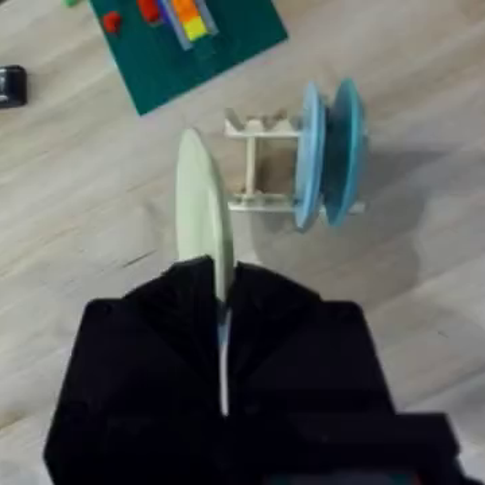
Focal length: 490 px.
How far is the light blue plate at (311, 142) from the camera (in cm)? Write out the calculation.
Real span ≈ 10.3 cm
Edge pixels: (304, 231), (316, 88)
Span in the image = √((316 - 304)² + (231 - 88)²) = 144 px
Depth = focal length × real span / span in the image = 490 × 10.3 / 144 = 35.0 cm
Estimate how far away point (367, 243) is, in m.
0.437
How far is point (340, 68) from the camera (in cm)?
44.8
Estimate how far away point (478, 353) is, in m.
0.415
